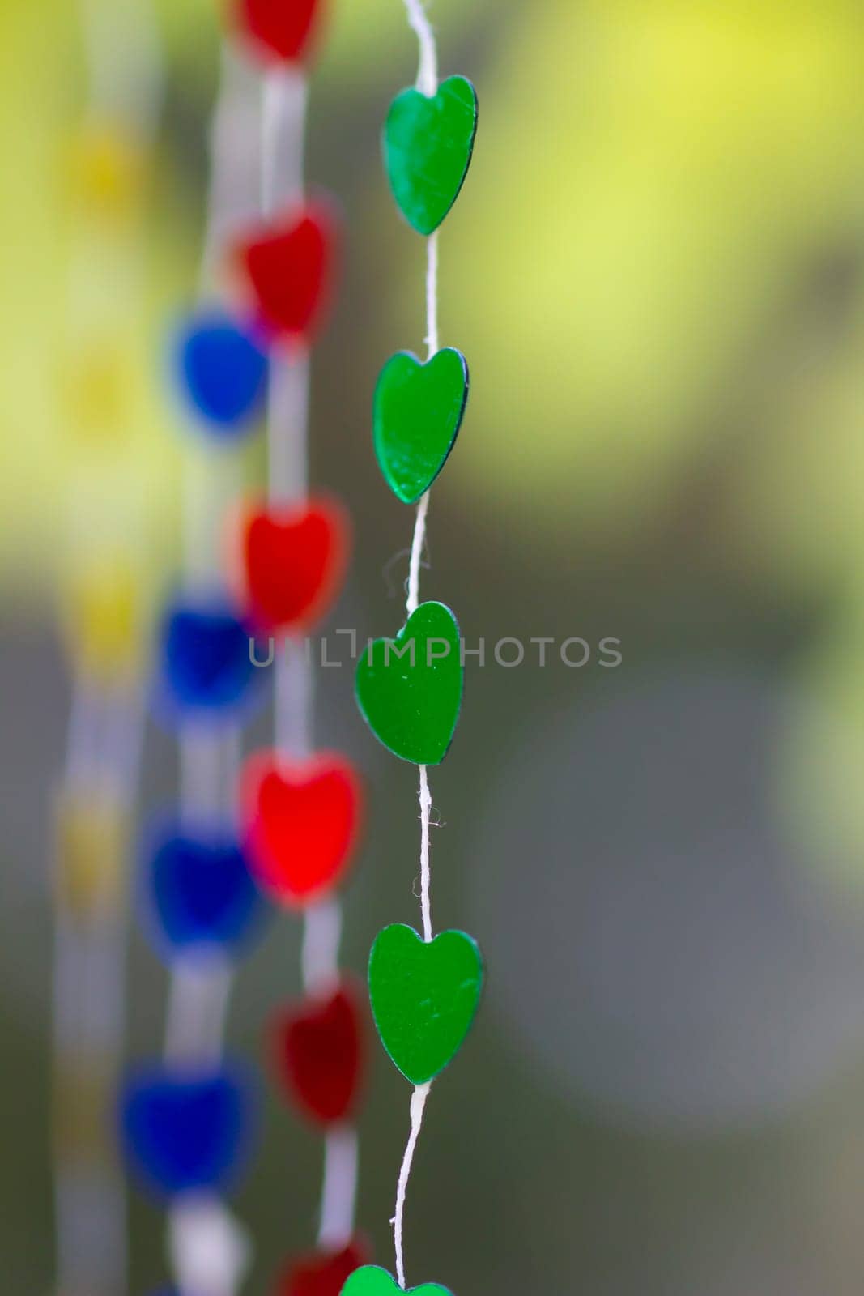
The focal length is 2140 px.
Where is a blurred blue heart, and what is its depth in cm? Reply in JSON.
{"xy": [198, 892], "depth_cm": 31.6}
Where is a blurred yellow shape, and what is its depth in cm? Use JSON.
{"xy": [90, 855], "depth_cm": 34.8}
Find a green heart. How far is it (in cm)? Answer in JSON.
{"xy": [414, 686], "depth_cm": 23.0}
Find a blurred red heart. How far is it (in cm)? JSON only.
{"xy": [300, 823], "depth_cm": 28.6}
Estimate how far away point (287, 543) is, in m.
0.290
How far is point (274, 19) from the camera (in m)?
0.281
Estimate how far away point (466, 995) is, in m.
0.226
